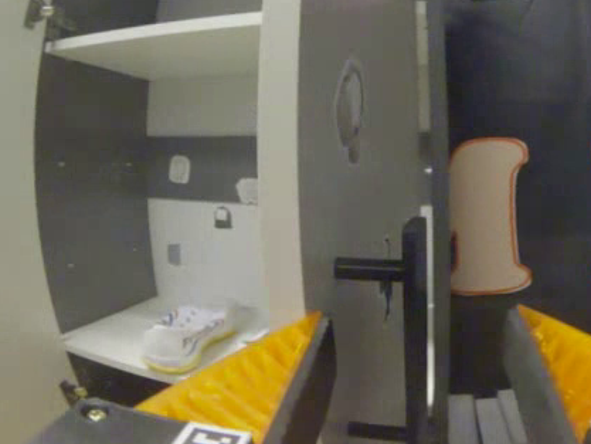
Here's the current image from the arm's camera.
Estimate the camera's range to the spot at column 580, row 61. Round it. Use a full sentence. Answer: The spot at column 580, row 61 lies at roughly 59 centimetres from the camera.
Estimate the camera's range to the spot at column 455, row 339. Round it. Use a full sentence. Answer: The spot at column 455, row 339 lies at roughly 78 centimetres from the camera.
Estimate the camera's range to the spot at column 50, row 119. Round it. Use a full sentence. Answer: The spot at column 50, row 119 lies at roughly 62 centimetres from the camera.
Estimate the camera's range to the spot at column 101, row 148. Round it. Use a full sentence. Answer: The spot at column 101, row 148 lies at roughly 74 centimetres from the camera.
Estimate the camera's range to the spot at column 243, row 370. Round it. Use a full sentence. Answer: The spot at column 243, row 370 lies at roughly 12 centimetres from the camera.
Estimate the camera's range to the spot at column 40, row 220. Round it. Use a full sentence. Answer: The spot at column 40, row 220 lies at roughly 62 centimetres from the camera.
